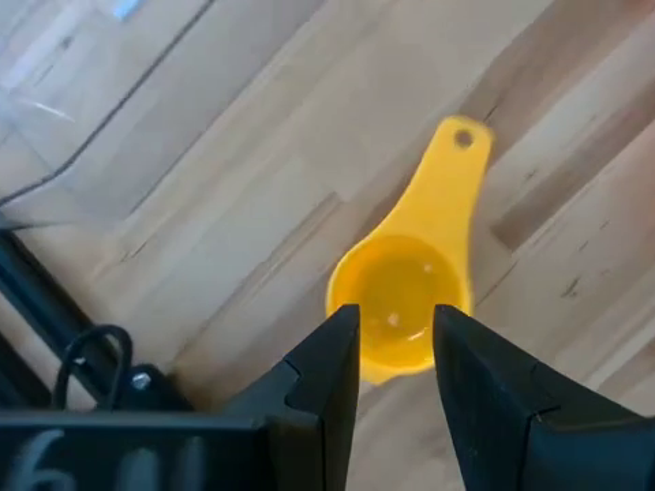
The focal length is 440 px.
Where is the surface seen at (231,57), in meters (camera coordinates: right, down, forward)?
(-0.059, -0.116, 0.279)

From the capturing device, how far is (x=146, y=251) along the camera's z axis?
292 mm

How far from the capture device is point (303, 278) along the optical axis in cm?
27.2

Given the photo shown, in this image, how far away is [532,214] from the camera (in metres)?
0.245

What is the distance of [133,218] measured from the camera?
29.3 cm

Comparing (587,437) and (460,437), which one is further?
(460,437)

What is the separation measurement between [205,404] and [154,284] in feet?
0.272

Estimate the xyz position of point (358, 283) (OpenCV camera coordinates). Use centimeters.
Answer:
(1.7, 2.0, 24.0)

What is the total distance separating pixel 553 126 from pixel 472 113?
0.046 metres

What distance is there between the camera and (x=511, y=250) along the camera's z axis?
0.813ft

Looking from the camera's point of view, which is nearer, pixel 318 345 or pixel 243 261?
pixel 318 345

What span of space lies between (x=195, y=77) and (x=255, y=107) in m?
0.044

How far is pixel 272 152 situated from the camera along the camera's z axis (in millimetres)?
275

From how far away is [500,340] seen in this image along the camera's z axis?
0.083 meters

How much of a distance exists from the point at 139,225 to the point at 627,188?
0.966 feet

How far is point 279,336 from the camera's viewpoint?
276 mm

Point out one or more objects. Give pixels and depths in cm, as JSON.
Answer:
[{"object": "yellow cup", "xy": [399, 284], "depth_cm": 25.0}]

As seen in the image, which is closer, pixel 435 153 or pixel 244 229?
pixel 435 153
